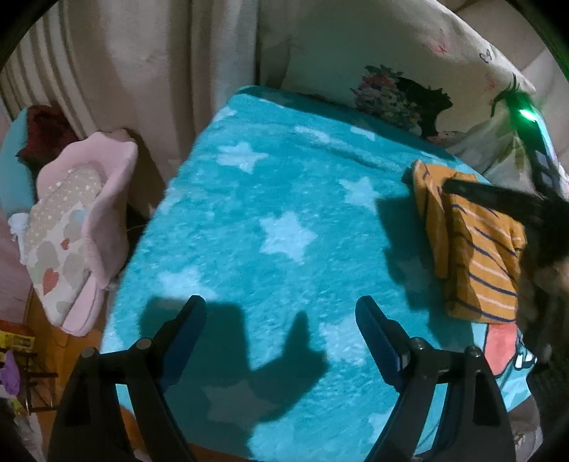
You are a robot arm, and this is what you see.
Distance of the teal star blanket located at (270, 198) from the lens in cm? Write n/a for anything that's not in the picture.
22.6 cm
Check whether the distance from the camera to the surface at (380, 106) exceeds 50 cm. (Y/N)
N
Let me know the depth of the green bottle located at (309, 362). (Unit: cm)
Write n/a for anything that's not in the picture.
n/a
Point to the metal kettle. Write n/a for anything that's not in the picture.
n/a
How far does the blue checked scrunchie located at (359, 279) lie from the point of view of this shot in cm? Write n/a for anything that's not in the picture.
n/a
